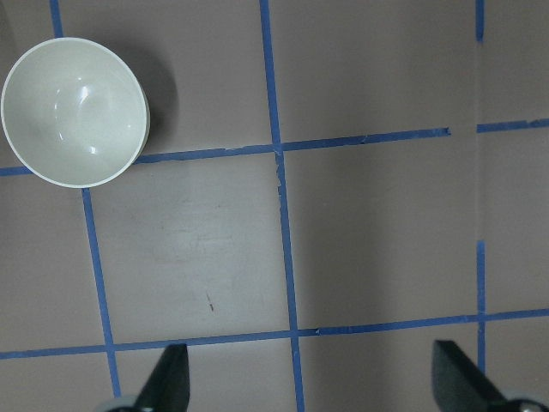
Operator: Check whether the distance from the camera to the point at 534,45 exceeds 7.5 in. (Y/N)
Robot: Y
Operator: Depth estimate for the point at 225,45, please.
Robot: 18.1 in
Operator: how far is it the point at 136,39 to the point at 225,45
Robot: 4.1 in
Operator: The point at 117,390 — depth?
Robot: 20.9 in
Operator: From the camera, how far is the point at 136,39?
Robot: 18.1 in
Operator: What's the camera's distance to the point at 207,131?
Robot: 18.7 in
